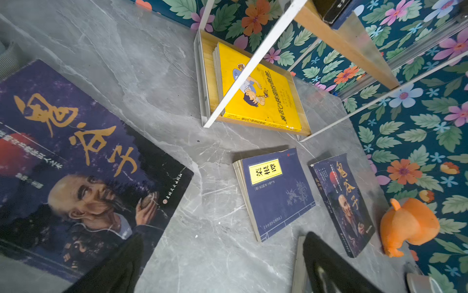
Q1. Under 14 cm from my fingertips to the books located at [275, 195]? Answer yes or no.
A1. no

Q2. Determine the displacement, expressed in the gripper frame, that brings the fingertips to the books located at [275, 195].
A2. 10.2 cm to the right, 13.0 cm down, 18.3 cm forward

